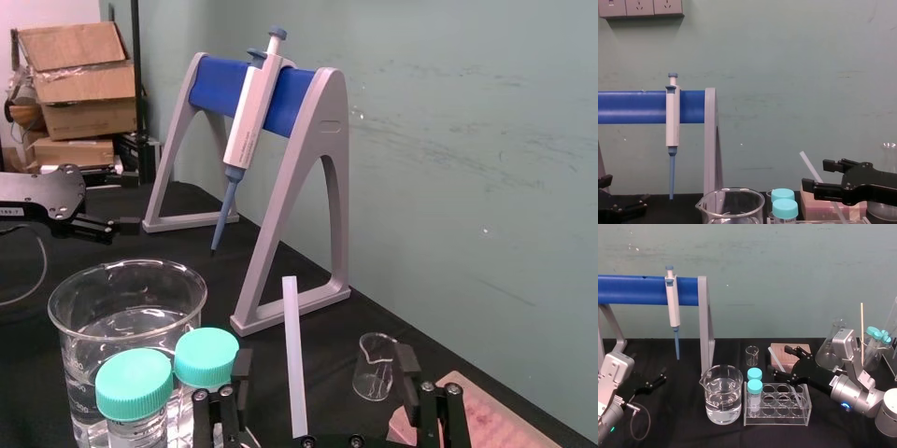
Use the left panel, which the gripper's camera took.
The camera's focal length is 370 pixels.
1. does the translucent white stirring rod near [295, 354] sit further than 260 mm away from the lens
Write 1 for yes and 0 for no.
0
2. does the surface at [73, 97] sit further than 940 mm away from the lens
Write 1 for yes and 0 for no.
1
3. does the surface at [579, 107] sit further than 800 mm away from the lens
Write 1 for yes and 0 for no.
0
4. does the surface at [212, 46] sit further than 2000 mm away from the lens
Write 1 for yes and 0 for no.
0
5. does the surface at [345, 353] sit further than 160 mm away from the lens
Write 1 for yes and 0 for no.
1
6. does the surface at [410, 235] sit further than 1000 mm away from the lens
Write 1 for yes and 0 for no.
0
